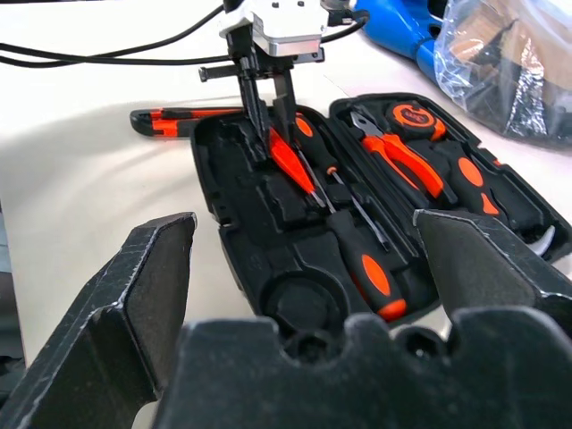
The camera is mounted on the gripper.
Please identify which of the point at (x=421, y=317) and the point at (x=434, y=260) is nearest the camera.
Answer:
point at (x=434, y=260)
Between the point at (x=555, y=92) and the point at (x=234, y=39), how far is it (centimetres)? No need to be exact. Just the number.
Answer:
40
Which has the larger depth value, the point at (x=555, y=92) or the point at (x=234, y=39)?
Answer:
point at (x=555, y=92)
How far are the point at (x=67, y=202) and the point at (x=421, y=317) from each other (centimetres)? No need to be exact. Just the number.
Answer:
27
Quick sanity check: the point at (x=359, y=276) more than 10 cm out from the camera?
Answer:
yes
